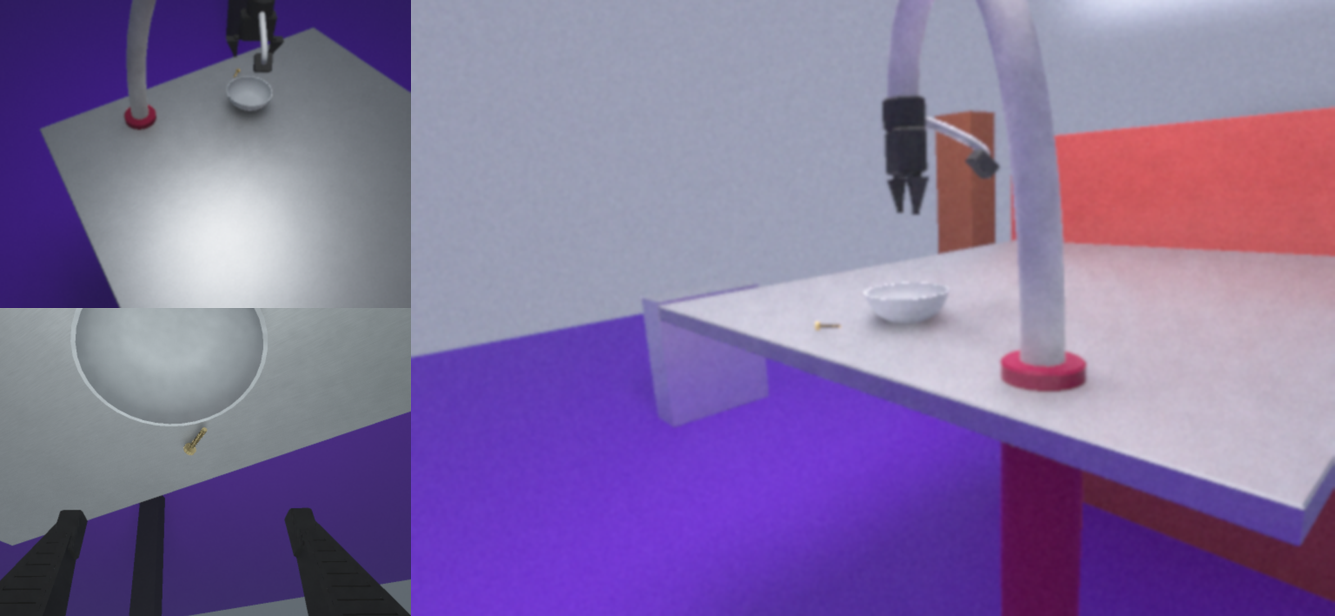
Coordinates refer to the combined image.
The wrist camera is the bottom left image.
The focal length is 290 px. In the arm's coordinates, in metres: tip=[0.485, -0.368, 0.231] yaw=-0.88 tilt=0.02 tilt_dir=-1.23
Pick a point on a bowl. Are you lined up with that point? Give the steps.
Bowl: at (168, 339)
Spot straight below the gripper: (180, 324)
Error right in the picture: about -0.010 m
Error up in the picture: about -0.012 m
Picture right, in the arm's axes = (cos(yaw), sin(yaw)) = (cos(-0.88), sin(-0.88)) = (0.637, -0.771)
Picture up, in the arm's axes = (-sin(yaw), cos(yaw)) = (0.771, 0.637)
Move = error right * picture right + error up * picture up = -0.010 * (0.637, -0.771) + (-0.012) * (0.771, 0.637) = (-0.016, 0.000) m
Target = tip + move = (0.485, -0.368) + (-0.016, 0.000) = (0.469, -0.368) m
Length of the move = sqrt((-0.016)^2 + 0.000^2) = 0.016 m
Lined up (within 0.02 m)? 0.016 < 0.02, so yes
